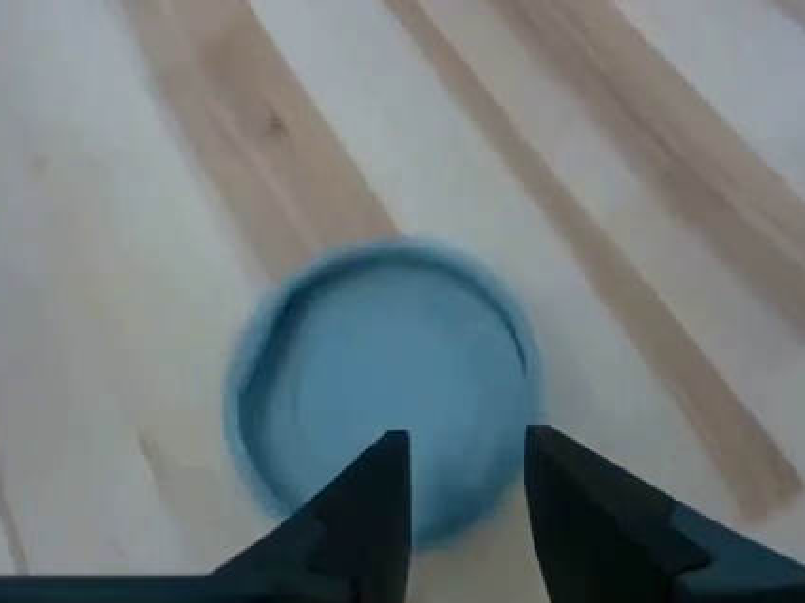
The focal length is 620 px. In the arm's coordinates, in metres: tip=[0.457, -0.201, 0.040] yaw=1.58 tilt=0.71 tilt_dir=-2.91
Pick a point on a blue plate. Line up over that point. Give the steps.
Blue plate: pixel (378, 395)
Going straight down, the gripper lands at: (472, 465)
Error right in the image ≈ -0.020 m
Error up in the image ≈ 0.015 m
Image right, in the arm's axes = (cos(yaw), sin(yaw)) = (cos(1.58), sin(1.58)) = (-0.009, 1.000)
Image up, in the arm's axes = (-sin(yaw), cos(yaw)) = (-1.000, -0.009)
Move = error right × image right + error up × image up = -0.020 × (-0.009, 1.000) + 0.015 × (-1.000, -0.009) = (-0.015, -0.020) m
Target = tip + move = (0.457, -0.201) + (-0.015, -0.020) = (0.442, -0.221) m
Length of the move = √((-0.015)² + (-0.020)²) = 0.025 m
Lined up before the move (within 0.02 m)? 0.025 ≥ 0.02, so no
